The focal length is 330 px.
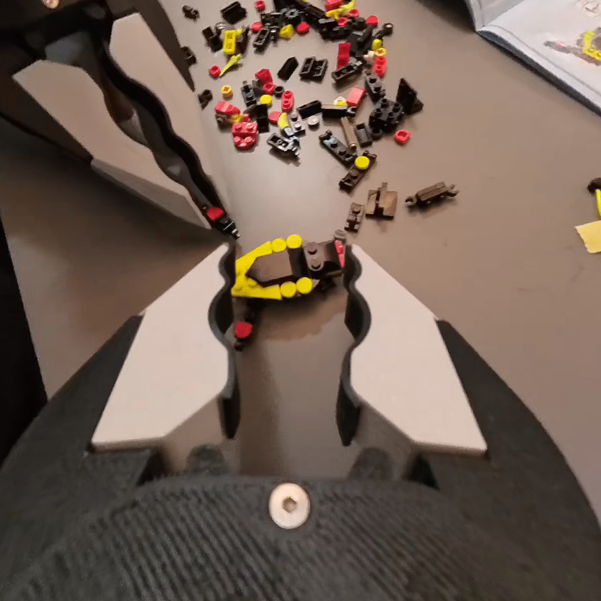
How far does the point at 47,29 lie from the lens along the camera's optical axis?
0.132 m

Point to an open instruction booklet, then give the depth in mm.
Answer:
[539, 6], 211 mm

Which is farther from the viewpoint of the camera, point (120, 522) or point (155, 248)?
point (155, 248)

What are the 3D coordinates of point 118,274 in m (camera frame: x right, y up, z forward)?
(-0.111, 0.017, 0.197)

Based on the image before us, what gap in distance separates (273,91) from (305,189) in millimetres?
82

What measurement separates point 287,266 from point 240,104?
140 mm

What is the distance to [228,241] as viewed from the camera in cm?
19.6

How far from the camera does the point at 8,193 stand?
222mm

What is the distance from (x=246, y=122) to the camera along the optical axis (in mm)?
209

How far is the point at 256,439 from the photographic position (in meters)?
0.165

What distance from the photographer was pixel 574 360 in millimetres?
160

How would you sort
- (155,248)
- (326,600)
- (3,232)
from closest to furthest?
(326,600) → (155,248) → (3,232)

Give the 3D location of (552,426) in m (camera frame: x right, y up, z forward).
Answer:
(0.109, -0.053, 0.154)

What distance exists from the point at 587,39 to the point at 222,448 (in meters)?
0.322

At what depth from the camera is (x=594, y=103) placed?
0.621 ft

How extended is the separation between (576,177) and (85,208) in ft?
0.968

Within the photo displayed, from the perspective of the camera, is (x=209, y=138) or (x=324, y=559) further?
(x=209, y=138)

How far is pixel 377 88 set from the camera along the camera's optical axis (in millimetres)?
204
